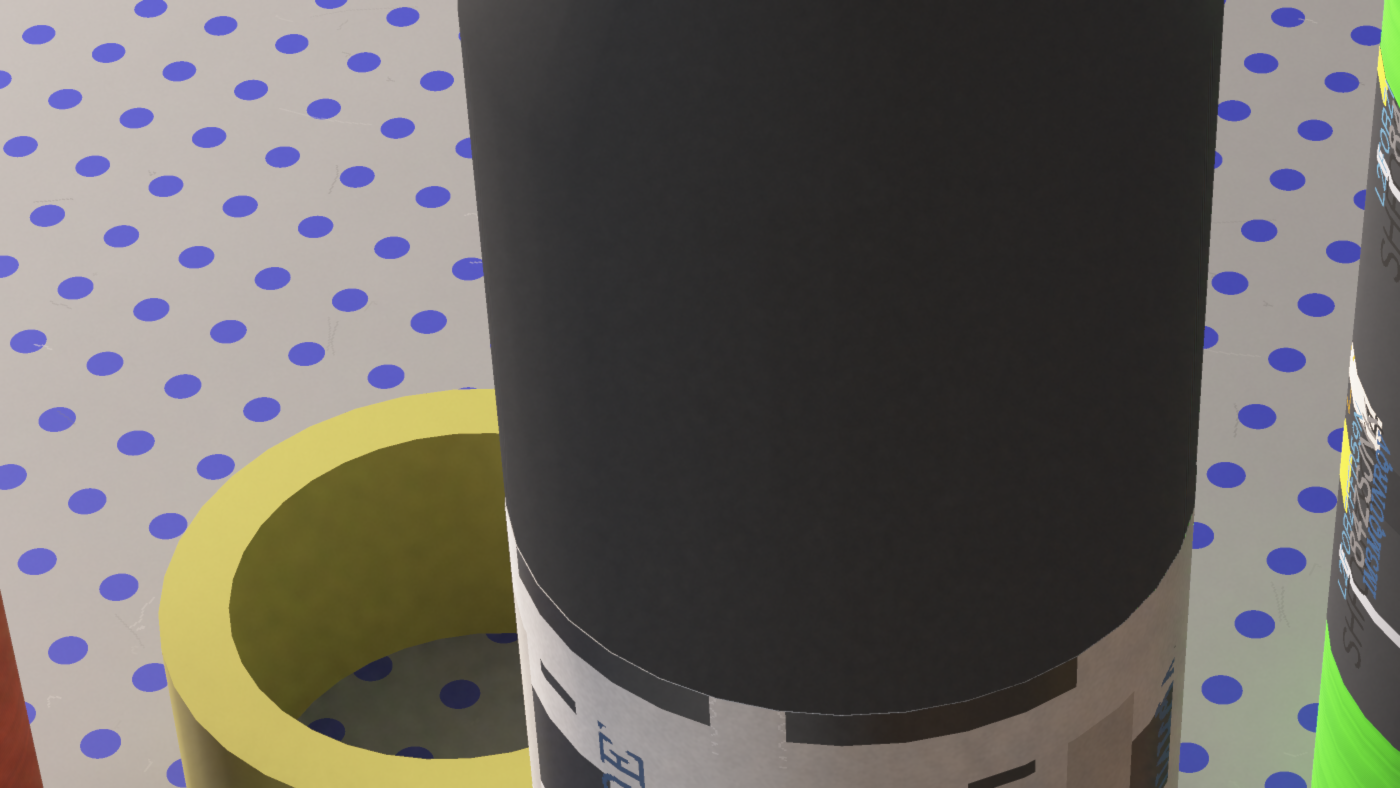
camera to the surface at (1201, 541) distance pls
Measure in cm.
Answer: The camera is 71.2 cm from the surface at (1201, 541).
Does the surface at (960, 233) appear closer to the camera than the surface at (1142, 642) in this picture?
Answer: Yes
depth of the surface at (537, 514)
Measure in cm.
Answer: Its depth is about 47.8 cm.
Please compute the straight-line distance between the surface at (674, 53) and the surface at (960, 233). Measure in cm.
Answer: Estimated: 3.6 cm.
